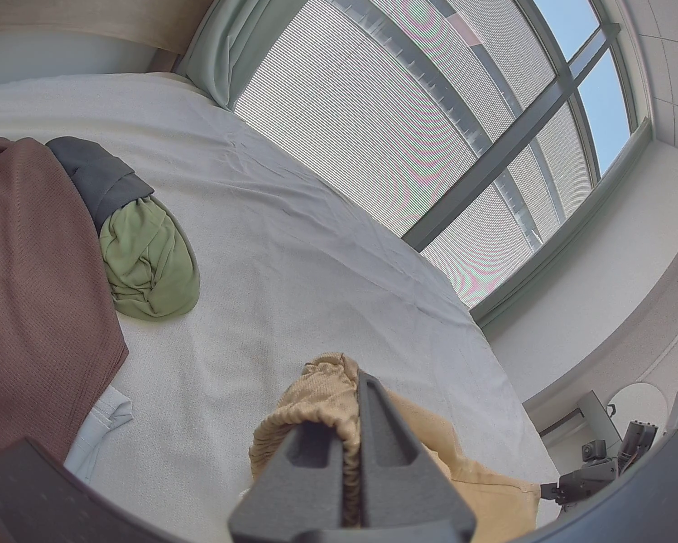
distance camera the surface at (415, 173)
1.26 meters
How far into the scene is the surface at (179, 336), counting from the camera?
0.20 meters
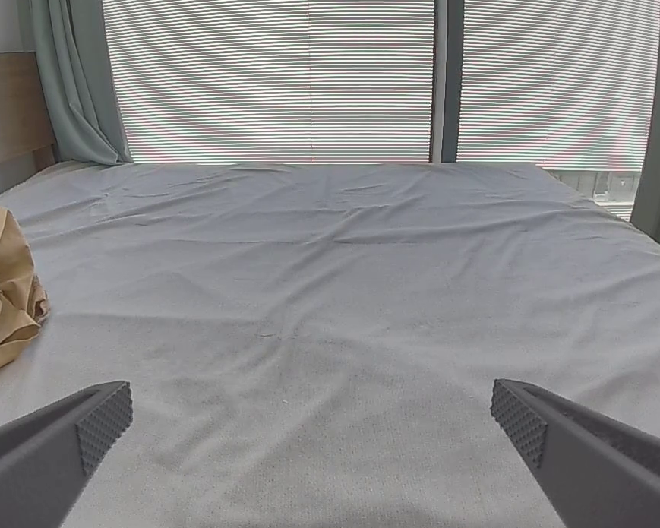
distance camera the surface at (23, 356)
0.48 meters
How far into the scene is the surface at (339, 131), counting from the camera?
1.49 meters
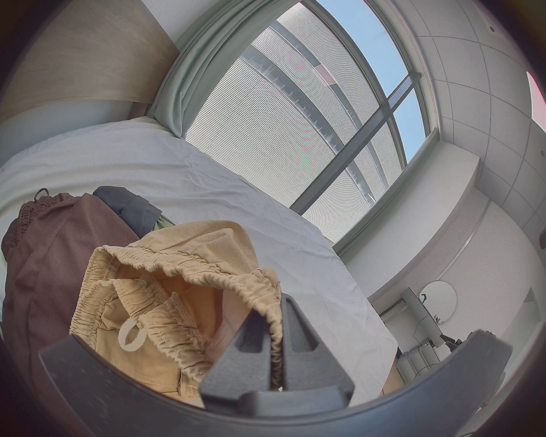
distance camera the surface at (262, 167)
1.27 meters
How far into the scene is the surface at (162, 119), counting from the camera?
0.67 meters
